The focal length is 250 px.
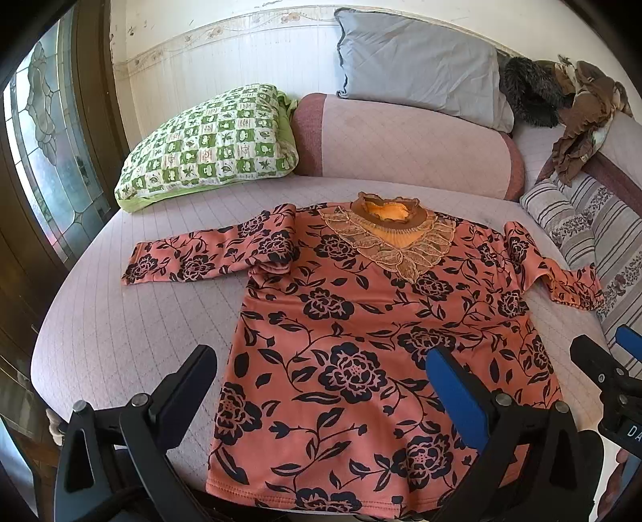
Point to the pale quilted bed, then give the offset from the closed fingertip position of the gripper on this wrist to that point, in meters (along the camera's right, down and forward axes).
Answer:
(120,329), offset (-0.351, 0.060, 0.188)

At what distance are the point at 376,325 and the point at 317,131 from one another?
63.3 centimetres

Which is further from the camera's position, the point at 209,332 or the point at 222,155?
the point at 222,155

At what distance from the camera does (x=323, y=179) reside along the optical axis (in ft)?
2.217

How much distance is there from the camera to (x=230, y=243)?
45.9 centimetres

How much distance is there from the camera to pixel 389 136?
660 mm

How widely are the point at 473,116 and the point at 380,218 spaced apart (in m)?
0.628

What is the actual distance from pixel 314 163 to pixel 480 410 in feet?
2.521

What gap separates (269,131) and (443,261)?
1.784ft

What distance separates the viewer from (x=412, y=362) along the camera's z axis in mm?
269

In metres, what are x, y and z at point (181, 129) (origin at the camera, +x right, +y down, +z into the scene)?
(-0.423, -0.435, 0.566)

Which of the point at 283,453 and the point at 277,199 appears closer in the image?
the point at 283,453

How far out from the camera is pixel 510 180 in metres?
0.642

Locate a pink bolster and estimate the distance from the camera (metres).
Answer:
[405, 148], 0.663 metres

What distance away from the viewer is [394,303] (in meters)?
0.356

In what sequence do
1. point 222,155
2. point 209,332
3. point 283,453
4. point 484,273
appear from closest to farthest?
point 283,453, point 209,332, point 484,273, point 222,155

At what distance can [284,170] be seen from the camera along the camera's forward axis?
0.630 metres

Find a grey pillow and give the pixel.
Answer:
[421,68]

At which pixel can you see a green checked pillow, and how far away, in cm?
(209, 145), 56.6 cm

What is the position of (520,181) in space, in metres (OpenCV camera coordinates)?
(0.719, -0.336, 0.641)

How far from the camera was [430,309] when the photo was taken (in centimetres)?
34.6
